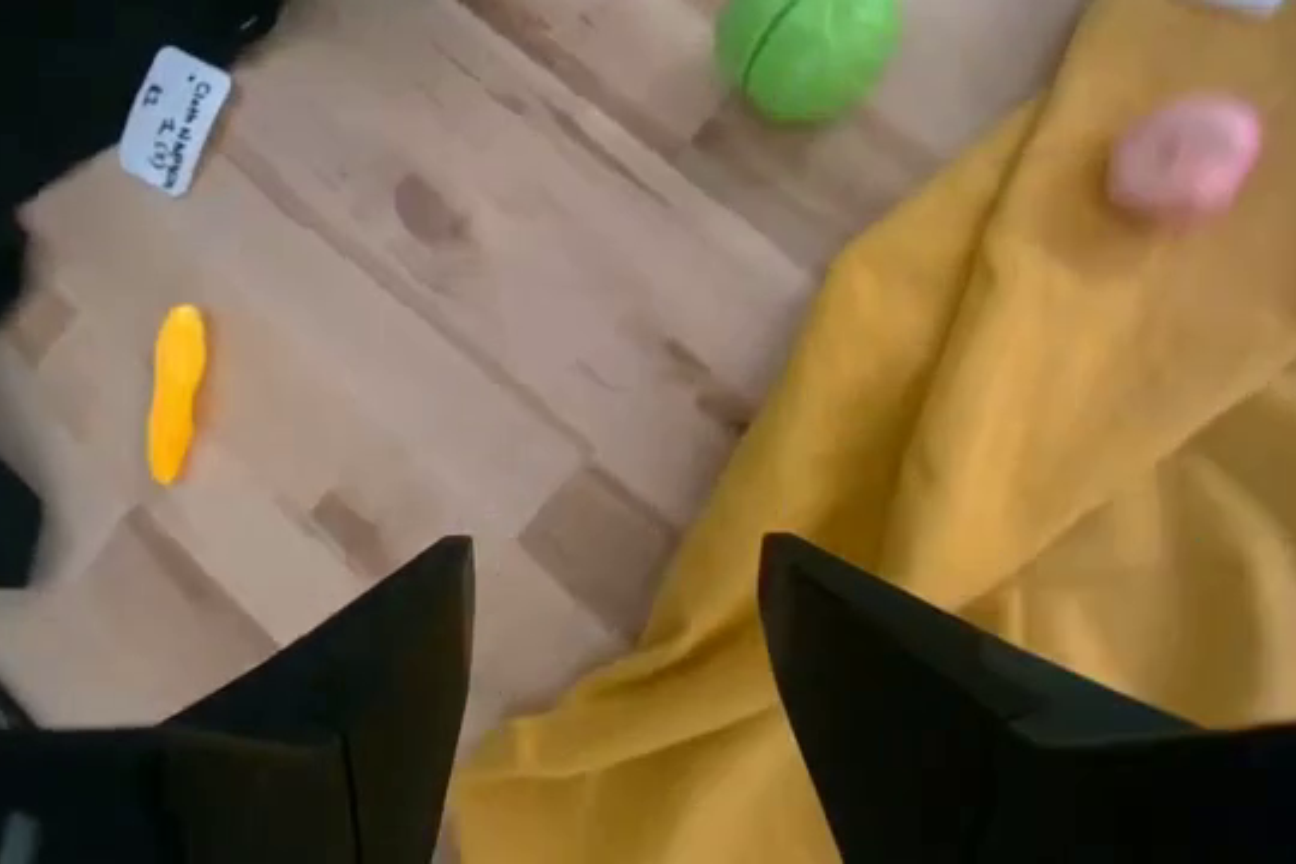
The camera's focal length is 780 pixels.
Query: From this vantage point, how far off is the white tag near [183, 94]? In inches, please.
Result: Around 12 inches.
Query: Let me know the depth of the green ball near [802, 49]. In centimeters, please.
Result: Around 22 centimeters.
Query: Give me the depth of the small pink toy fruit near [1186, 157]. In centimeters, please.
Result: Around 20 centimeters.
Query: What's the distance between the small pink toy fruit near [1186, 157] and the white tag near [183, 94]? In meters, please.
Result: Around 0.32 meters.
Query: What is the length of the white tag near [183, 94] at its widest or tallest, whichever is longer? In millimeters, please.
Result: Around 50 millimeters.
